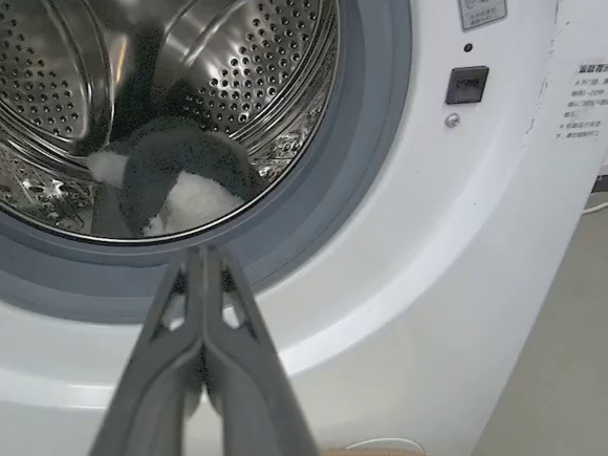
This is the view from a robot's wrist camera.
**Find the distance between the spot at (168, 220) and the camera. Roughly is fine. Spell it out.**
fifty-one centimetres

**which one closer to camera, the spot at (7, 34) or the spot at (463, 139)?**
the spot at (463, 139)

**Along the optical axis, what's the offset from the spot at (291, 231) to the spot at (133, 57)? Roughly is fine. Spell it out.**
twenty-six centimetres

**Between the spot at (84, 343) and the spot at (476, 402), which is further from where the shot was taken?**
the spot at (476, 402)

